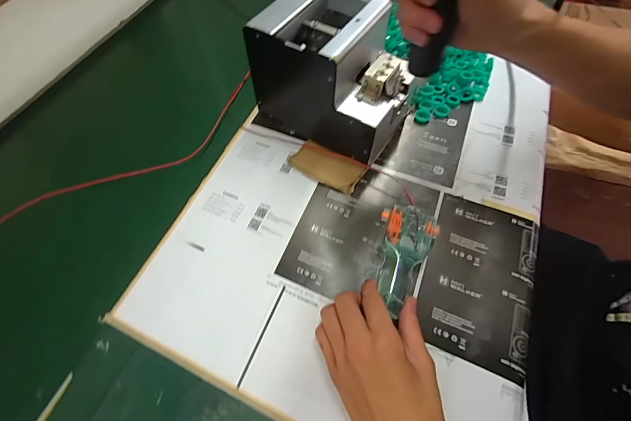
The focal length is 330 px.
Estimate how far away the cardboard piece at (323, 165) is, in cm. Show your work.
Edge pixels: (293, 154), (359, 181)
Real span ≈ 9.5 cm
Apparent span = sqrt((359 - 293)^2 + (181 - 154)^2) = 71 px
Distance = focal length * real span / apparent span = 330 * 9.5 / 71 = 44.2 cm
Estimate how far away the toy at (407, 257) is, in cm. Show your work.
Edge pixels: (433, 219), (391, 318)
Real span ≈ 11.6 cm
Apparent span = sqrt((433 - 391)^2 + (318 - 219)^2) = 108 px
Distance = focal length * real span / apparent span = 330 * 11.6 / 108 = 35.4 cm
